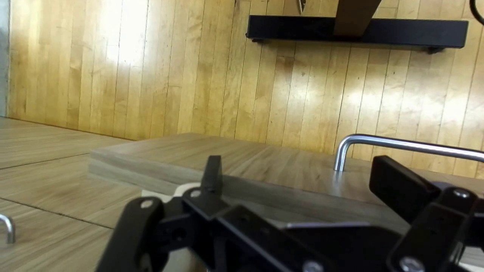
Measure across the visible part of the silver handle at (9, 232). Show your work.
True span ≈ 3.1 cm
Opposite edges: (5, 216), (13, 242)
Apparent span = sqrt((13 - 5)^2 + (242 - 216)^2) = 27 px
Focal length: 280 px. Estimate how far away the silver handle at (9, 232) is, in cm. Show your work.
Distance from the camera = focal length * true span / apparent span = 280 * 3.1 / 27 = 32.1 cm
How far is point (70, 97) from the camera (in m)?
1.170
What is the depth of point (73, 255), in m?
0.301
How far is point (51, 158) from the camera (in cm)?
65.7
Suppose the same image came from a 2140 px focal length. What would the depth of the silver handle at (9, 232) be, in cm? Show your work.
Distance from the camera = focal length * true span / apparent span = 2140 * 3.1 / 27 = 245.7 cm
